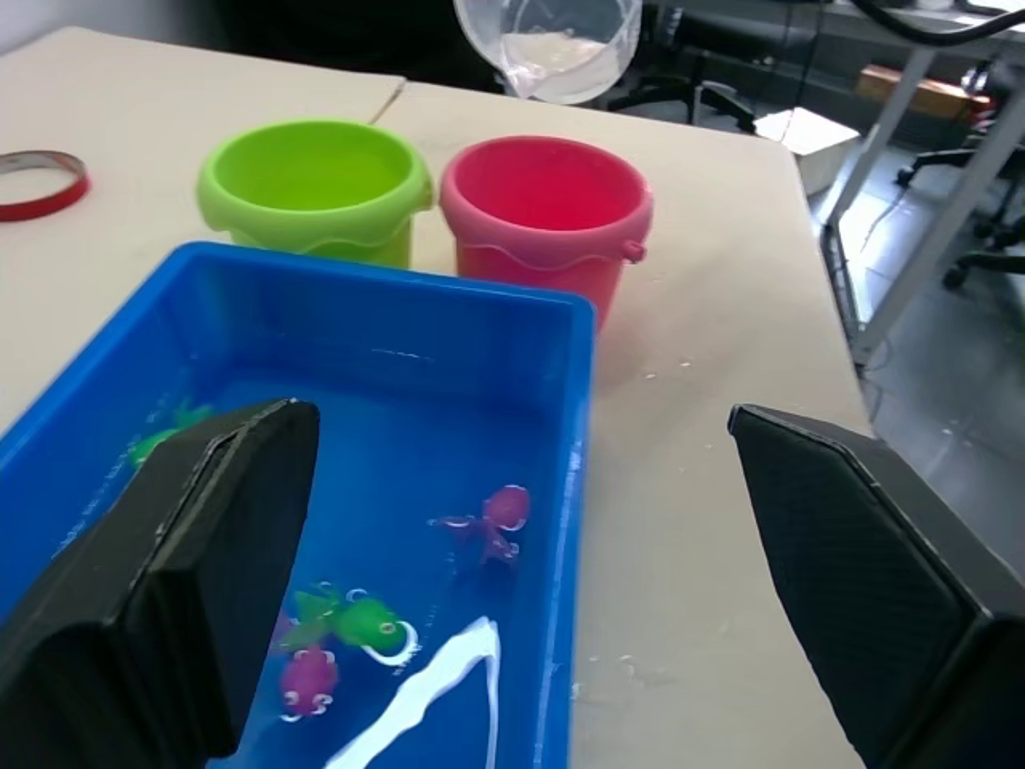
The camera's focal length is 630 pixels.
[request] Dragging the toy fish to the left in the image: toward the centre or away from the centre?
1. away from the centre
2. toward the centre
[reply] 1. away from the centre
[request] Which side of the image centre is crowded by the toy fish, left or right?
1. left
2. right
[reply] 1. left
